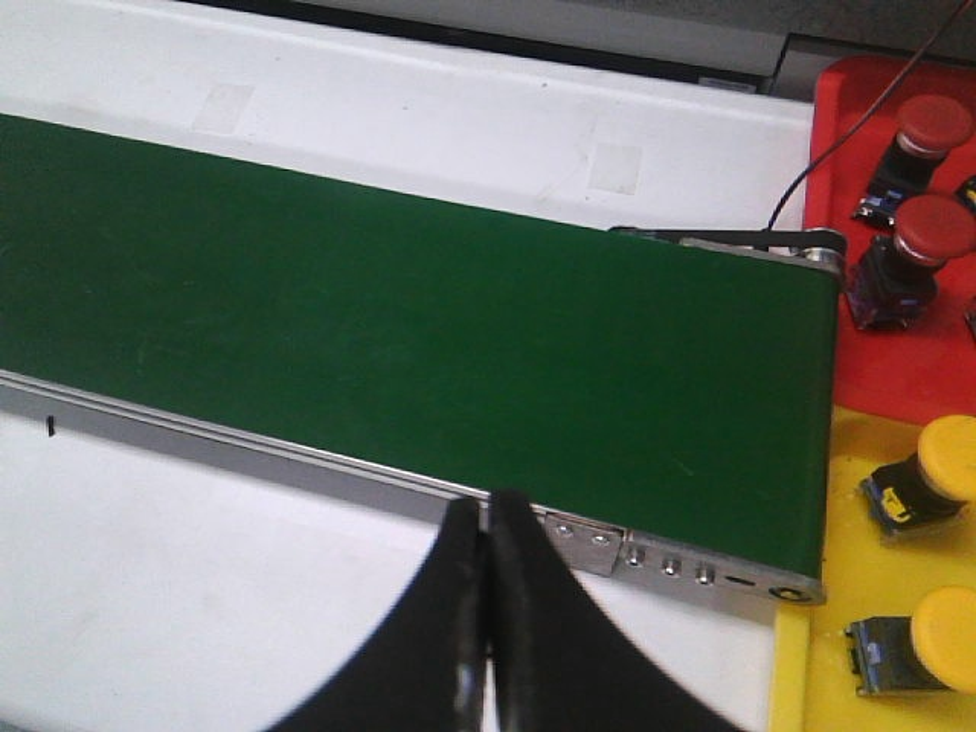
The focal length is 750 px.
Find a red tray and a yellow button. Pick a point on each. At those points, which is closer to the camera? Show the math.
Red tray: at (912, 374), depth ~ 40.9 cm
Yellow button: at (943, 621), depth ~ 27.7 cm
Depths: 27.7 < 40.9
Closer: yellow button
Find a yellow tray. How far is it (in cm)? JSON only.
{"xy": [873, 578], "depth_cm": 35.9}
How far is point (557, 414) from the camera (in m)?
0.335
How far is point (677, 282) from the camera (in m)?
0.365
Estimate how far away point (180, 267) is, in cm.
38.2
